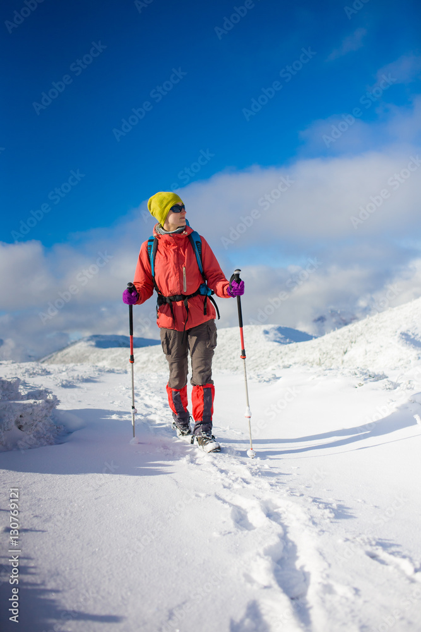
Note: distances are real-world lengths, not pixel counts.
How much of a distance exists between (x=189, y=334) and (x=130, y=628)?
3.05m

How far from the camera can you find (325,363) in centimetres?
1230

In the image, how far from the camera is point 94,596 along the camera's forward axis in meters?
1.23

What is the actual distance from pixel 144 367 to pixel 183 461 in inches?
719

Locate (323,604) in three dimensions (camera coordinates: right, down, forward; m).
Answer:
(0.42, 1.08, 1.21)

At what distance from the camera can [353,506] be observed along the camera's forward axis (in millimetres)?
2051

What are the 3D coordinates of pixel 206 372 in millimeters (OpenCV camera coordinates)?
(-53, 679, 3869)

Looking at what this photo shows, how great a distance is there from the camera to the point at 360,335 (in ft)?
43.0

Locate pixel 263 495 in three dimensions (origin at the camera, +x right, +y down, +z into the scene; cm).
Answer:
(35, 119, 214)

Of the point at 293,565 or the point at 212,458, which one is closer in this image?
the point at 293,565

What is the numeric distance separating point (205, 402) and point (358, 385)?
349 centimetres

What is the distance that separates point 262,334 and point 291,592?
66.6ft

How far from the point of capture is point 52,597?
1.21m

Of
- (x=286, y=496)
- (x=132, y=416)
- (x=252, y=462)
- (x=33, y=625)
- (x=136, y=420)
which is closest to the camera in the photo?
(x=33, y=625)

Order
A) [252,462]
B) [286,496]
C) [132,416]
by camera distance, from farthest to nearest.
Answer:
[132,416]
[252,462]
[286,496]

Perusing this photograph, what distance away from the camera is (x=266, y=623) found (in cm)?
114

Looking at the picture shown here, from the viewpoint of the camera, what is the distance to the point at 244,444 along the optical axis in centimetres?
388

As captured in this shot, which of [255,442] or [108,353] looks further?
[108,353]

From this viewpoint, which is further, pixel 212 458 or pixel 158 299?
pixel 158 299

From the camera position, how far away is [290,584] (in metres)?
1.33

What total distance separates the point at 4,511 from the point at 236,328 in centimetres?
2217

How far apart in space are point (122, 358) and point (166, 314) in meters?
22.8

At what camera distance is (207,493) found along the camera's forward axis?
2.13 meters
